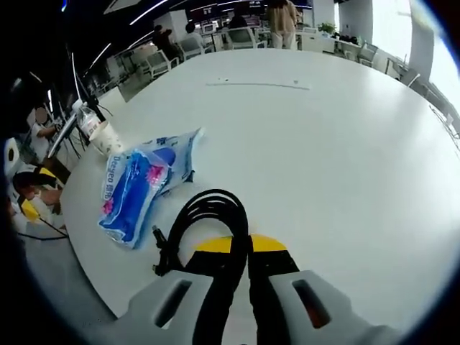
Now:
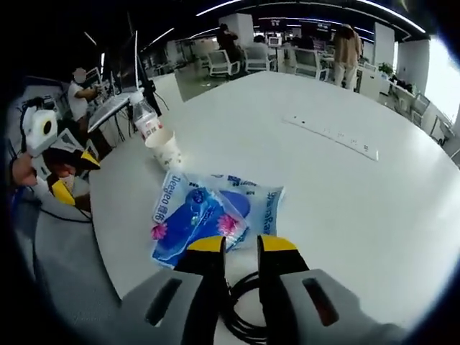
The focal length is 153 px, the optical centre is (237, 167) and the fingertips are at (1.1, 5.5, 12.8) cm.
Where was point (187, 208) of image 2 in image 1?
[125, 176]
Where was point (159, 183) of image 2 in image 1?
[104, 168]
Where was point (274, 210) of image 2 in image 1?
[191, 146]
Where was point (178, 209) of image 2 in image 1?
[119, 180]
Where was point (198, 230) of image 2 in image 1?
[129, 186]
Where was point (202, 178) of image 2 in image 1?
[135, 148]
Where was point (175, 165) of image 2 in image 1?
[115, 150]
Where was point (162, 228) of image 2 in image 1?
[110, 204]
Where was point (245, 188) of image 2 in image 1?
[170, 142]
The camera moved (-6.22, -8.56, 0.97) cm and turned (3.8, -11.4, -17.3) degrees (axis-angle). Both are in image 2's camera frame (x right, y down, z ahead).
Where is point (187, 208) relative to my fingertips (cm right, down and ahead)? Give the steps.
Match in image 1: (125, 176)
Lens distortion: too large to triangulate
Depth by eye: about 22.4 cm
Right of the camera: about -7.9 cm
Down from the camera: about 6.3 cm
From the fingertips = (right, down, depth) - fingertips = (-7.9, 6.3, 22.4) - (1.1, 5.5, 12.8) = (-9.0, 0.8, 9.6) cm
Between the fingers? no
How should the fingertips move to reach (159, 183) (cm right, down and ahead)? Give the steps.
Match in image 1: (104, 168)
Lens distortion: too large to triangulate
Depth by eye: about 29.5 cm
Right of the camera: about -16.8 cm
Down from the camera: about 3.4 cm
From the fingertips = (right, down, depth) - fingertips = (-16.8, 3.4, 29.5) - (1.1, 5.5, 12.8) = (-17.9, -2.1, 16.7) cm
Between the fingers? no
